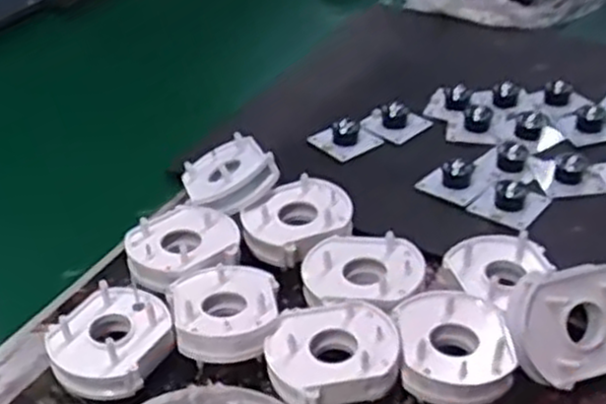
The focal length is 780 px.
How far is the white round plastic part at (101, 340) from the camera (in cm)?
44.8
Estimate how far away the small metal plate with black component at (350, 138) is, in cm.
61.1
